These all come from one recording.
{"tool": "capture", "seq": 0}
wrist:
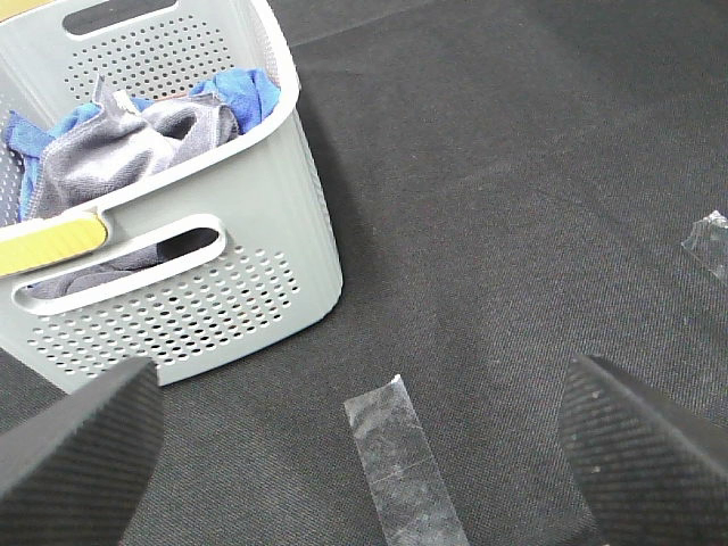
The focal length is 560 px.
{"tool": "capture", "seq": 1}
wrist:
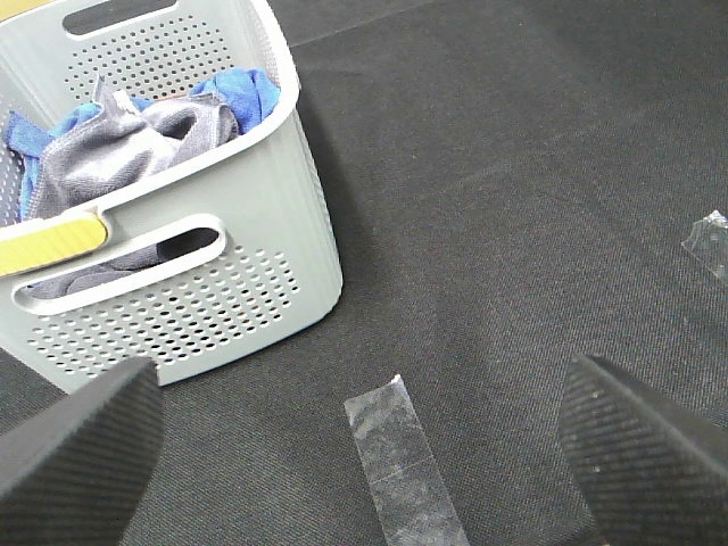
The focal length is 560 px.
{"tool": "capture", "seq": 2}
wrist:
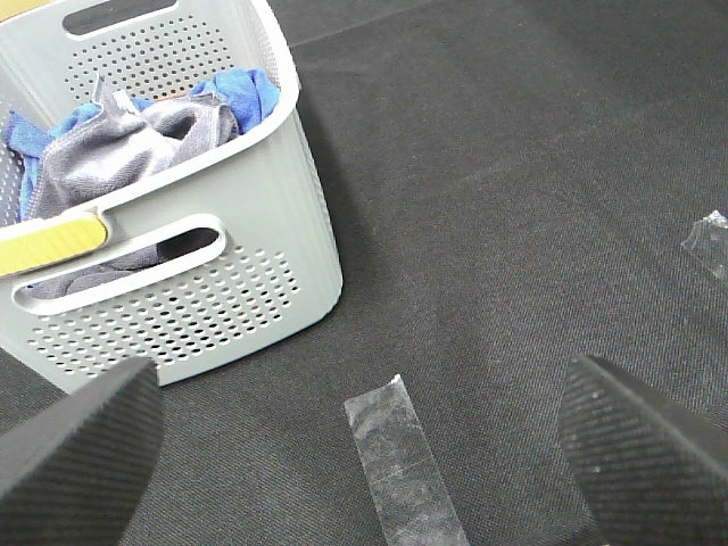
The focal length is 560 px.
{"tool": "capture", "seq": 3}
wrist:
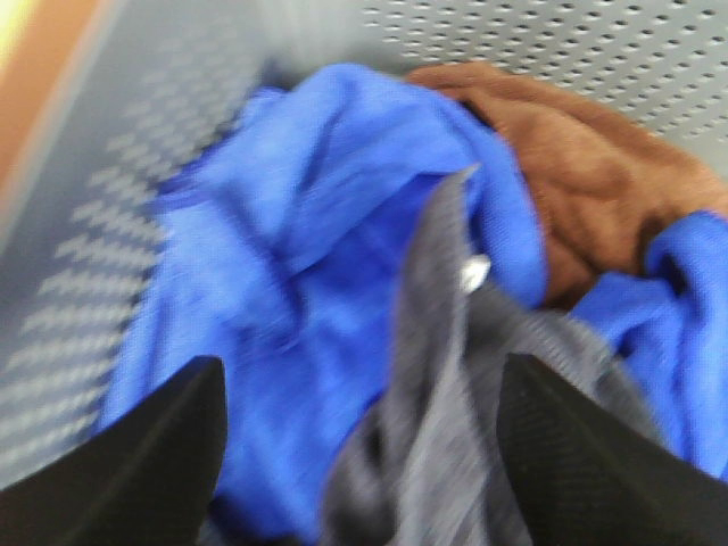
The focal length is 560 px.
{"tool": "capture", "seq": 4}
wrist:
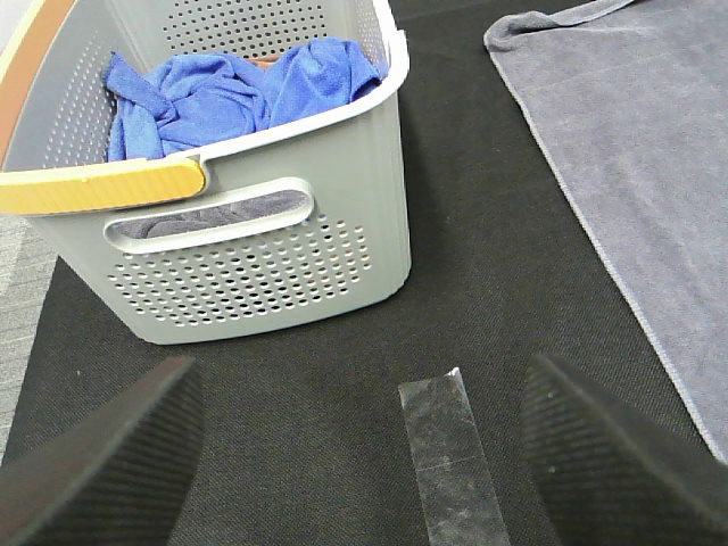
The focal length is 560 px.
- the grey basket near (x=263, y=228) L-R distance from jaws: left: 5.5 centimeters
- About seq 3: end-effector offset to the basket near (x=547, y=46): right: 7.9 centimeters; up: 6.8 centimeters; forward: 14.5 centimeters
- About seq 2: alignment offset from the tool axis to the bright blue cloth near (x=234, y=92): left: 11.0 centimeters; up: 2.3 centimeters
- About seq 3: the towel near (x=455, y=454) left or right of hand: right
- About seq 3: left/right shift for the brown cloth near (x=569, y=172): right: 9.6 centimeters
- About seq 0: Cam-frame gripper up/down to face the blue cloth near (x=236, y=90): up
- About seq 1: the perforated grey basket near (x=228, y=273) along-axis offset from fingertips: 22.4 centimeters
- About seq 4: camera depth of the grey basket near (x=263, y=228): 33.1 centimeters
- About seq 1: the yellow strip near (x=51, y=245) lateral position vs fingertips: left: 15.3 centimeters
